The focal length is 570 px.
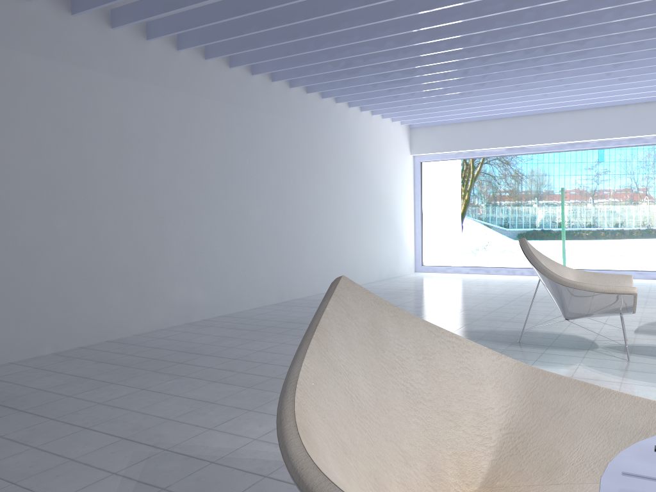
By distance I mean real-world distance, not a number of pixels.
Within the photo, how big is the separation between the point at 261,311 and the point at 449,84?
3.43 m

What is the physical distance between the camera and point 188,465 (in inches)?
83.6

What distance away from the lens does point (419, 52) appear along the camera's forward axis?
211 inches

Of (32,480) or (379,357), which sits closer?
(379,357)

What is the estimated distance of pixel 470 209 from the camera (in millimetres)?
10921

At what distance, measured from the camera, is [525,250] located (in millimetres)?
3977

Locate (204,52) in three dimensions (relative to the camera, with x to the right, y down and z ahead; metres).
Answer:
(-1.17, -1.82, 5.36)

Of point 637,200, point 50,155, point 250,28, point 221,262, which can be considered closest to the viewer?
point 50,155

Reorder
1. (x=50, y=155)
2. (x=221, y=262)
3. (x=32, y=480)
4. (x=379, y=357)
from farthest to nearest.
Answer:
(x=221, y=262) > (x=50, y=155) > (x=32, y=480) > (x=379, y=357)

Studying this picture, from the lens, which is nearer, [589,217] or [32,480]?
[32,480]

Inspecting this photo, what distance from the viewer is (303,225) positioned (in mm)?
6838

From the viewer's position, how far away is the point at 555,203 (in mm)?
10121

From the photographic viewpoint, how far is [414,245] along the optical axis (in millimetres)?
9784

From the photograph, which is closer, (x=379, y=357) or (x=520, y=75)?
(x=379, y=357)

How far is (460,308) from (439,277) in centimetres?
311

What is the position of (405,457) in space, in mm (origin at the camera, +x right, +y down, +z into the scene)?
(177, 484, 1304)

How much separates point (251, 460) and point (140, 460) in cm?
43

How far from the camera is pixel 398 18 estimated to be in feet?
15.5

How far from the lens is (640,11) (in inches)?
174

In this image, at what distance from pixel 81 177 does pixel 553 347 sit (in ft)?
11.9

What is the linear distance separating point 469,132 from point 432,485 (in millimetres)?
8356

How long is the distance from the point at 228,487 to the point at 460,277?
7.32 m

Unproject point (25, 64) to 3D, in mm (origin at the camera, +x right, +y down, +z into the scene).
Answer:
(-2068, -1244, 3890)
